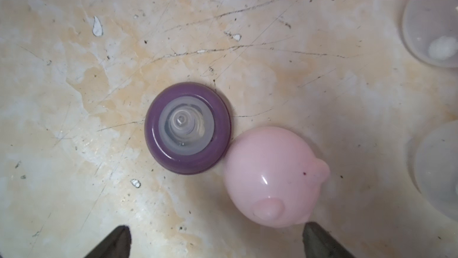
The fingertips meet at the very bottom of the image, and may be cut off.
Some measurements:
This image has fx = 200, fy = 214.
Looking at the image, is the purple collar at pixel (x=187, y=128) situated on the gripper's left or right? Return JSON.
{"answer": "left"}

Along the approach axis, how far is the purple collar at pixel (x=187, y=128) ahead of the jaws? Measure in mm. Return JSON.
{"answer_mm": 59}

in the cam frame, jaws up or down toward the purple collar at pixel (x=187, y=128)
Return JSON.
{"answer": "up"}

